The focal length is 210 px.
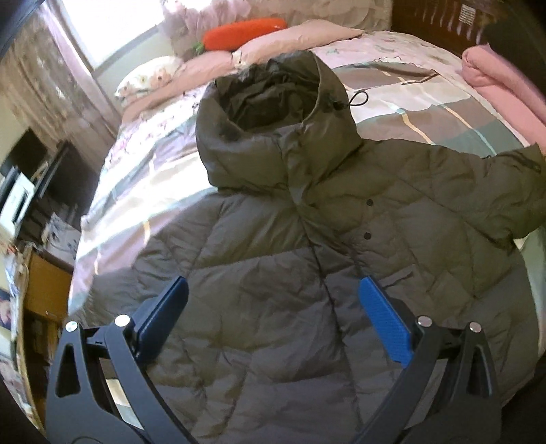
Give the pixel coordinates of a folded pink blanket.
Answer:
[502,89]

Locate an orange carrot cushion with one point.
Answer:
(244, 32)

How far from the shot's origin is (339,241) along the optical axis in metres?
0.270

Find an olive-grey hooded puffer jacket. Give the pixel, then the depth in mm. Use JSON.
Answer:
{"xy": [307, 246], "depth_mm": 280}

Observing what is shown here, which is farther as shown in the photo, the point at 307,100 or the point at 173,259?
the point at 307,100

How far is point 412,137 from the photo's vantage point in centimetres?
33.9

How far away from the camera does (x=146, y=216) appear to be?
0.406 m

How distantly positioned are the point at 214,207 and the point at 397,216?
28.2cm

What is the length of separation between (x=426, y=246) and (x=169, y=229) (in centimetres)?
40.4

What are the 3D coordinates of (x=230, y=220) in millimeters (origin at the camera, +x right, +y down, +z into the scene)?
(-65, 5, 312)

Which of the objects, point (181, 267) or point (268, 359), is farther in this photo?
point (181, 267)

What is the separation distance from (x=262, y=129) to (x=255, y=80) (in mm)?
123

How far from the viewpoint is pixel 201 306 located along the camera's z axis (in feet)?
0.831

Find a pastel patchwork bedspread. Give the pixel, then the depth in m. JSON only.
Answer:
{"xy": [426, 102], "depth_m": 0.392}

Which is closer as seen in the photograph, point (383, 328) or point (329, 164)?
point (383, 328)

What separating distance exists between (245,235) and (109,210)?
1.582 ft

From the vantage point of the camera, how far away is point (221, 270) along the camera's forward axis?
0.907 feet

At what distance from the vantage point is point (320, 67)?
0.987 feet

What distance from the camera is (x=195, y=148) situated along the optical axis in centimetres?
48.6

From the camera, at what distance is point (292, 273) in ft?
0.857

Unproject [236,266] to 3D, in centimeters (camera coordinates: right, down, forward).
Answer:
(-4.9, 6.7, 27.6)
